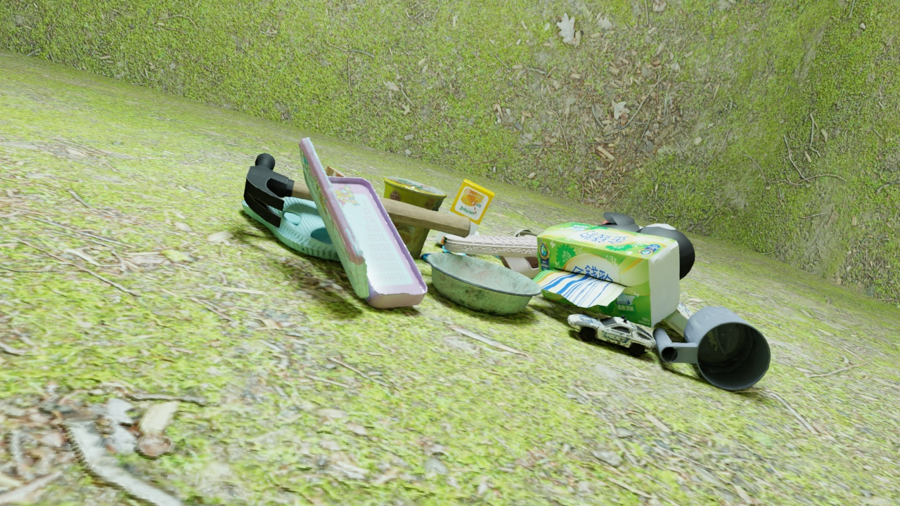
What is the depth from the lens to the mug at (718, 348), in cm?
81.4
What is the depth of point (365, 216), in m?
0.71
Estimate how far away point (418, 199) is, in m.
0.94
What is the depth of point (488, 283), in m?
0.83
